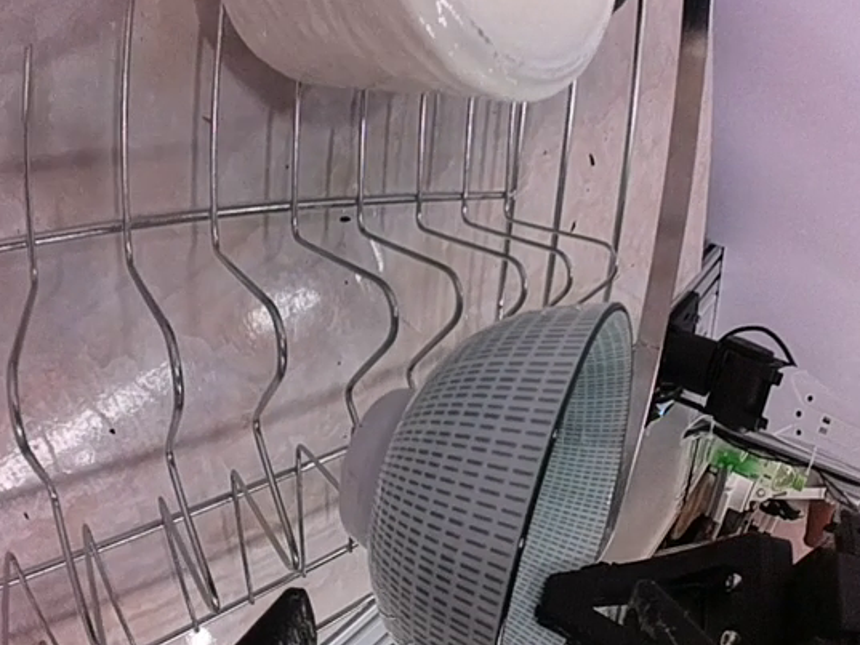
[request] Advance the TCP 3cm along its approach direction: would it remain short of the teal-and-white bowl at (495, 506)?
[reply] no
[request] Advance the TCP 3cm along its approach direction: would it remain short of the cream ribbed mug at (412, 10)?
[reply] yes
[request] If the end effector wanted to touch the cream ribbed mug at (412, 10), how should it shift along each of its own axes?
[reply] left by 0.4in / up by 4.0in / forward by 2.2in
